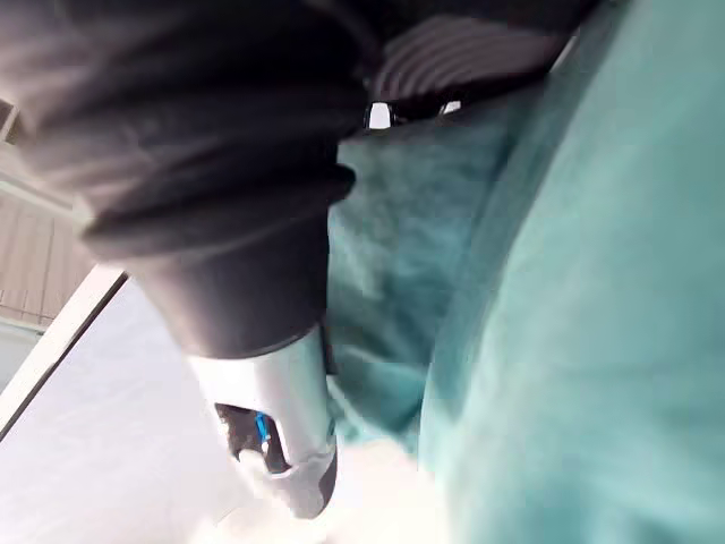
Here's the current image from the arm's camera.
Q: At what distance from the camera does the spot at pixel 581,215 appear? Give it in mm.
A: 84 mm.
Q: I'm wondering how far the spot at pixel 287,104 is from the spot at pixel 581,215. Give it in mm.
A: 75 mm.
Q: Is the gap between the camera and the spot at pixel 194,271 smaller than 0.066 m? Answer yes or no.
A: No.
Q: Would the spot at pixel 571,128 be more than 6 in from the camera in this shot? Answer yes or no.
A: No.
